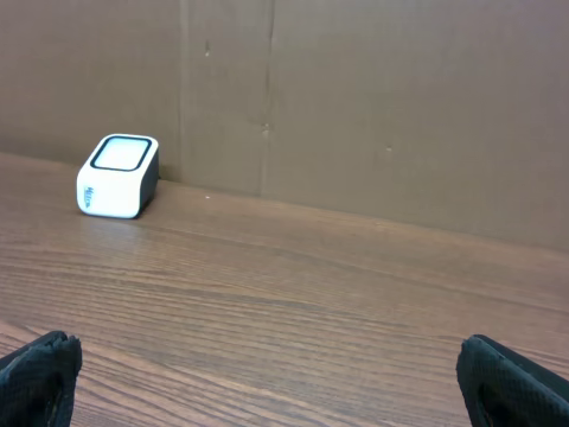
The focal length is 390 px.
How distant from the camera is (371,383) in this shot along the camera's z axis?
327 mm

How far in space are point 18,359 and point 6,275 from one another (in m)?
0.417

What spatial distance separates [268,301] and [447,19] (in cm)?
43.1

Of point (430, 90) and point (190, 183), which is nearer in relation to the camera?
point (430, 90)

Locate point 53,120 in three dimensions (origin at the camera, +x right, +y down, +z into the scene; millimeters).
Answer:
(-431, -174, 703)

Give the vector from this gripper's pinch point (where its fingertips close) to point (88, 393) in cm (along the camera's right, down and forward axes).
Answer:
(-14.7, 10.3, 19.3)

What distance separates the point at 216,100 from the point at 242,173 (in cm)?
12.8

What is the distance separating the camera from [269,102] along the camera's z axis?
1.971 ft

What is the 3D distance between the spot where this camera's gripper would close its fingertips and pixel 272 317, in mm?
303

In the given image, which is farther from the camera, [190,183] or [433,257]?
[190,183]

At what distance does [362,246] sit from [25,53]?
0.667 m

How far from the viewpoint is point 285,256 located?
499 millimetres

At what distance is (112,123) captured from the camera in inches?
26.65

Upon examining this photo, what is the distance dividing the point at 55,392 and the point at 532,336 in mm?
458

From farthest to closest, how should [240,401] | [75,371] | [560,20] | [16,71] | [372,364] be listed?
[16,71], [560,20], [372,364], [240,401], [75,371]

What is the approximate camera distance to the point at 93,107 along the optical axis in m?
0.673

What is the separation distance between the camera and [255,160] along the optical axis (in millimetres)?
644

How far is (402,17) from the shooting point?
1.696ft

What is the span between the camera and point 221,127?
63.5cm

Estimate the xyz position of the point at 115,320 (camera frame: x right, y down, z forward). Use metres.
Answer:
(-0.160, 0.102, 0.360)

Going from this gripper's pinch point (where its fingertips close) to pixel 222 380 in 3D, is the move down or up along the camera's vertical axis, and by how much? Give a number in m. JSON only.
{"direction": "down", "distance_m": 0.102}

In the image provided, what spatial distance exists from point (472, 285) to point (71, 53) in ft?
2.353

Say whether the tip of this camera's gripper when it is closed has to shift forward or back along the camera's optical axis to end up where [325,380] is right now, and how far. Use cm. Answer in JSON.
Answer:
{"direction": "forward", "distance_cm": 23.0}

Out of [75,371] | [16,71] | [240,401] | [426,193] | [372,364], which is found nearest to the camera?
[75,371]

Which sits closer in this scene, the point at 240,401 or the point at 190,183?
the point at 240,401

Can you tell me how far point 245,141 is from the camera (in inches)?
25.03

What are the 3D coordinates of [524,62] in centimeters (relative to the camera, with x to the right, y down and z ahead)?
(31.6, -19.9, 50.8)
